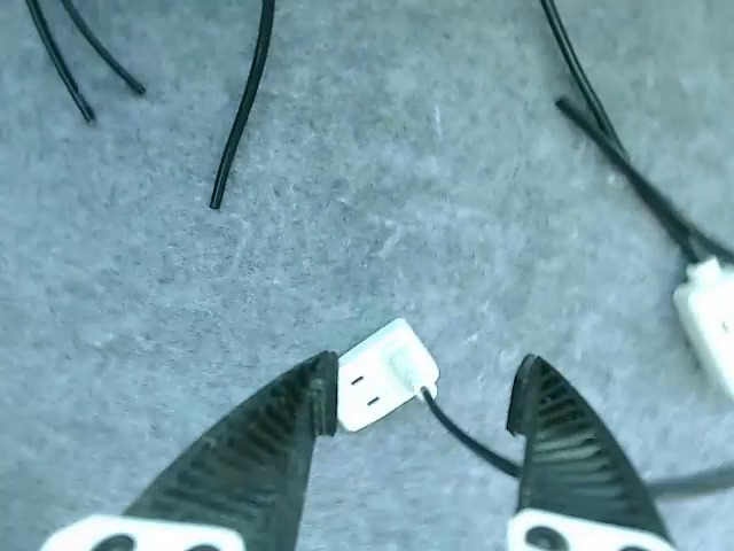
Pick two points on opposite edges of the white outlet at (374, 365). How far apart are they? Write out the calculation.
Actual span ≈ 3.3 cm
Edge pixels: (363, 340), (395, 409)
Span in the image = √((395 - 363)² + (409 - 340)²) = 76 px
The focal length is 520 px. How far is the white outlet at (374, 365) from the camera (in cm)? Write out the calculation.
Distance = focal length × actual span / span in the image = 520 × 3.3 / 76 = 22.6 cm
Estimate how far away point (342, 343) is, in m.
0.240
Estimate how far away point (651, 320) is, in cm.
22.7
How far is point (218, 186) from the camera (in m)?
0.224
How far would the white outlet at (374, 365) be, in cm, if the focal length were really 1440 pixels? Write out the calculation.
Distance = focal length × actual span / span in the image = 1440 × 3.3 / 76 = 62.5 cm
